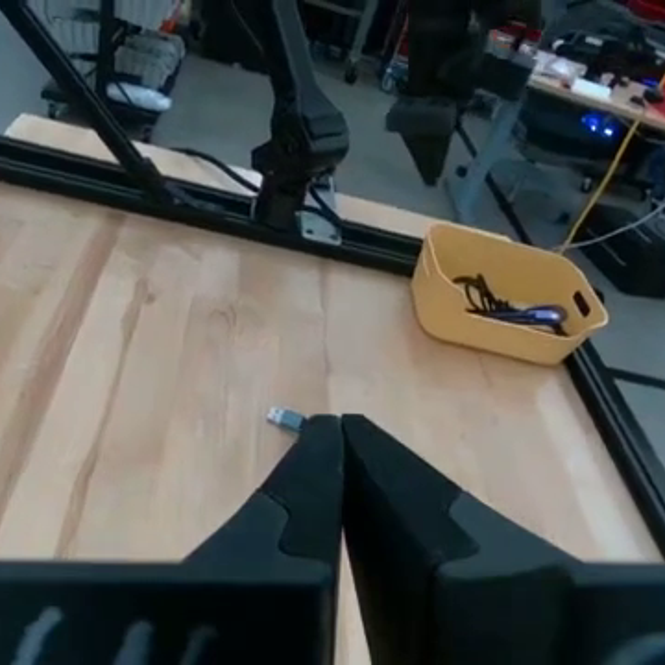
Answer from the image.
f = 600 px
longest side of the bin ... 21.2 cm
